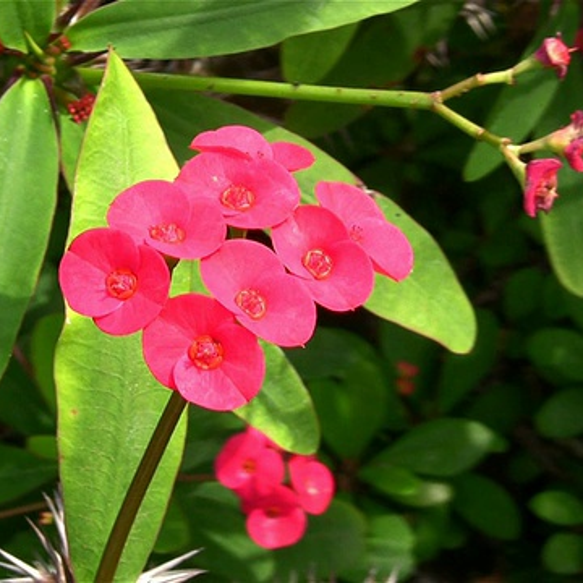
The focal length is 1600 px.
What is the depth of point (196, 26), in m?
0.210
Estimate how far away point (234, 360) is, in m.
0.160
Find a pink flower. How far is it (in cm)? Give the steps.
Pixel: (253, 146)
Endpoints: (195, 136), (313, 159)
Apparent size = sqrt((313 - 195)**2 + (159 - 136)**2) = 120 px
Actual size ~ 1.3 cm
Distance = focal length * actual size / apparent size = 1600 * 1.3 / 120 = 17.3 cm
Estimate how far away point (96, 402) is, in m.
0.182
